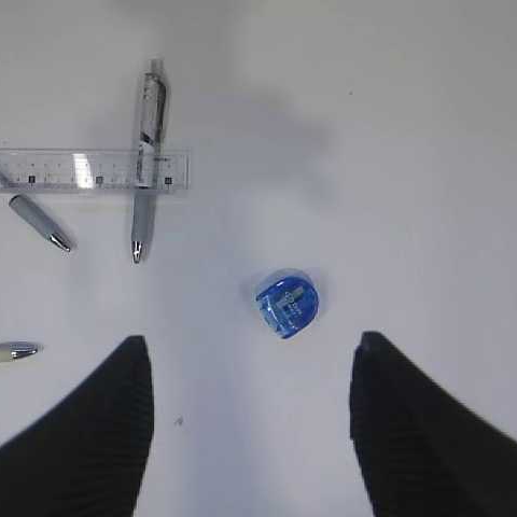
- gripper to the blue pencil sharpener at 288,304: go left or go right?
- right
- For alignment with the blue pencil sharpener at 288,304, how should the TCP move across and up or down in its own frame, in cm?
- right by 3.1 cm, down by 11.8 cm
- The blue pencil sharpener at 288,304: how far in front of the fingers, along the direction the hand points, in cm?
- approximately 21.0 cm
